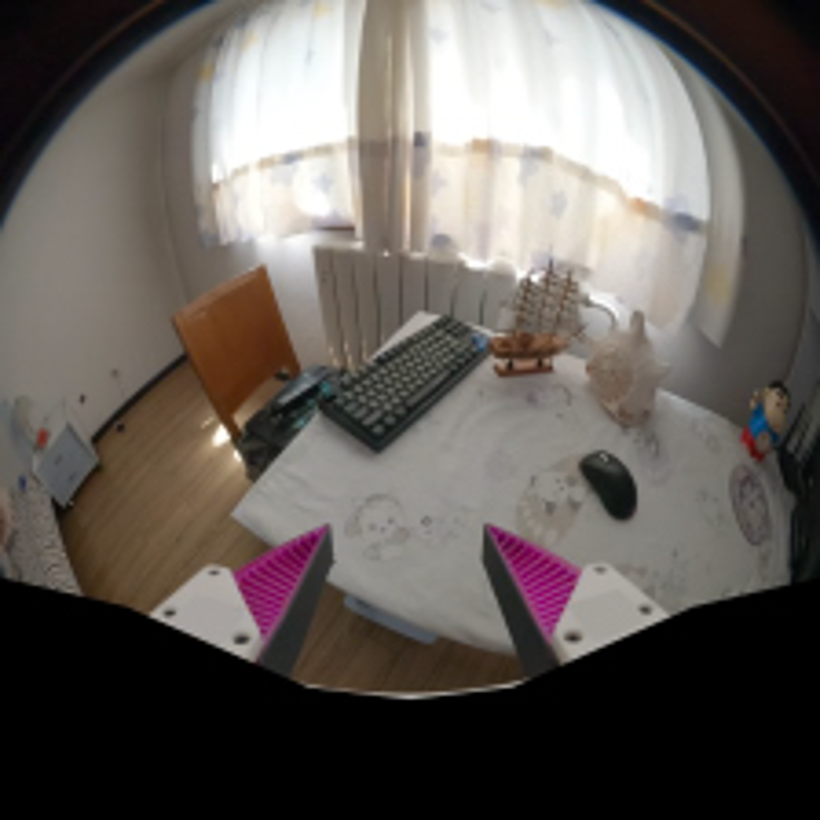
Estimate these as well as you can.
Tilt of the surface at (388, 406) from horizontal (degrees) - 7 deg
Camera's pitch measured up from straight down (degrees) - 45 deg
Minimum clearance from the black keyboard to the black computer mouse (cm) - 24.8cm
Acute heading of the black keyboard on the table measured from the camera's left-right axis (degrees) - 52 deg
